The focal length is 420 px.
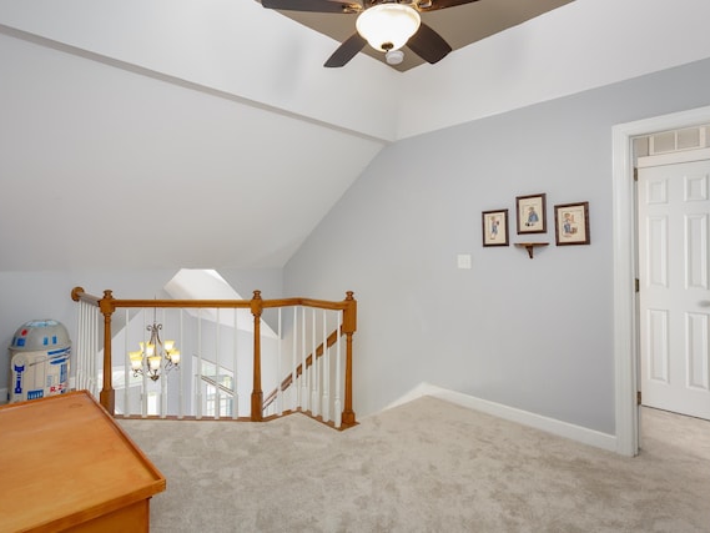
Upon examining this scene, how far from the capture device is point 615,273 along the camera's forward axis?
2.67 metres

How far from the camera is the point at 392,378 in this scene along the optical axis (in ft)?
13.1

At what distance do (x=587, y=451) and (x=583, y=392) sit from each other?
36cm

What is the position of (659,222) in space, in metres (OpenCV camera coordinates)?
(2.49, -0.36, 3.52)

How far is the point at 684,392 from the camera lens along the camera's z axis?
135 inches

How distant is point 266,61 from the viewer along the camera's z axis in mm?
2900

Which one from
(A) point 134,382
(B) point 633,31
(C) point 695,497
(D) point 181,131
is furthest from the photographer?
(A) point 134,382

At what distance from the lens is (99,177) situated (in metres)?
3.06

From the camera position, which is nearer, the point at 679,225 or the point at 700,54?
the point at 700,54

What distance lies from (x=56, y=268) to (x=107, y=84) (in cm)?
199

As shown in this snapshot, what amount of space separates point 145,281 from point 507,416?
143 inches

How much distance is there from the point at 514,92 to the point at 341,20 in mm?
1339

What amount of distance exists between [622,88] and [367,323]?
110 inches

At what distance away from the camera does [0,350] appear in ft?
11.2

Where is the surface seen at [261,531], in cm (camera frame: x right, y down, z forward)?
(-41, 115, 181)

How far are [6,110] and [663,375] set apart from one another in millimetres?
5071

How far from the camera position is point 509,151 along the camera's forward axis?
3.15 m

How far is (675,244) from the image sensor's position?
345cm

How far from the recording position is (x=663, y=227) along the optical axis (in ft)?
11.5

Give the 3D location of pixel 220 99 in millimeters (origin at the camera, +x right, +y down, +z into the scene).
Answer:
(-946, -1172, 2917)

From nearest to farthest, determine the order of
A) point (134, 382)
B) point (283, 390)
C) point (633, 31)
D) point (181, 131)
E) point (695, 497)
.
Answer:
point (695, 497), point (633, 31), point (181, 131), point (283, 390), point (134, 382)

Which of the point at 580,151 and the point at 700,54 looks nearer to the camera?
the point at 700,54

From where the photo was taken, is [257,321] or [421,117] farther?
[421,117]
